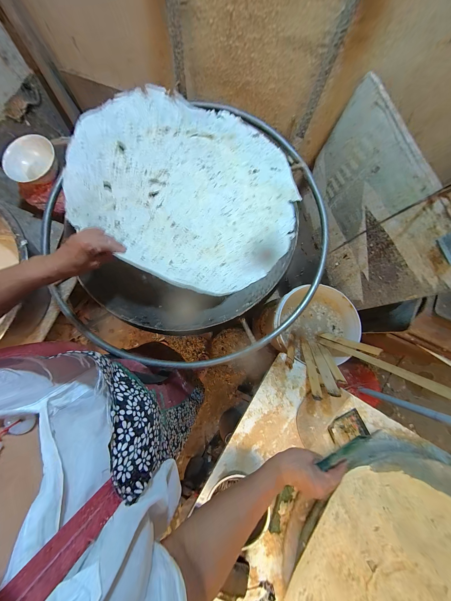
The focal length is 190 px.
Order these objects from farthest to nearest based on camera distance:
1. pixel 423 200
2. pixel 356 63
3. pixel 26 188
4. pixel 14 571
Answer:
pixel 26 188 > pixel 356 63 > pixel 423 200 > pixel 14 571

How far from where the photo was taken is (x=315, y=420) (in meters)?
0.587

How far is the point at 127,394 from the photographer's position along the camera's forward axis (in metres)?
0.243

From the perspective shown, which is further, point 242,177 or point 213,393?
point 213,393

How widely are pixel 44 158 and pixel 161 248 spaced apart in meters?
0.680

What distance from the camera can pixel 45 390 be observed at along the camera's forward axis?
20.5cm

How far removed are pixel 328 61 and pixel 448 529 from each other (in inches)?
48.84

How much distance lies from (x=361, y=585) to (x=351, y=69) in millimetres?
1342

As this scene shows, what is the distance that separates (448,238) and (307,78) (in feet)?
1.949

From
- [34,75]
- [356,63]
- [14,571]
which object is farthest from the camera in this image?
[34,75]

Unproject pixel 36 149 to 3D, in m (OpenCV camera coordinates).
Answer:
(-0.689, -0.552, 0.698)

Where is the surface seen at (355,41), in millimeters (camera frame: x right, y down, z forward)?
(323, -644, 475)

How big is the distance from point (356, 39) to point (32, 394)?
94.5 cm

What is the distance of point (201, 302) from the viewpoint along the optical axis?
1.616ft

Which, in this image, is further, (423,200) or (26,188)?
(26,188)

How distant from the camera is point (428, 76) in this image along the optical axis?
47.9 cm

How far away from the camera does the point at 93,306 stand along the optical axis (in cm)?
130.3

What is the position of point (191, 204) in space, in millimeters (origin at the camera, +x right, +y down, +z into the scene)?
(-93, -264, 526)

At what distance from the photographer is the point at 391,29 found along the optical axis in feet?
1.433

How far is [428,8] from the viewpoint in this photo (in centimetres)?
40.2

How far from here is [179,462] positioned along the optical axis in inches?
43.59

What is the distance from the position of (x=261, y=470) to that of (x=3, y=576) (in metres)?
0.376

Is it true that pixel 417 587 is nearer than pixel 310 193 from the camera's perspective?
Yes
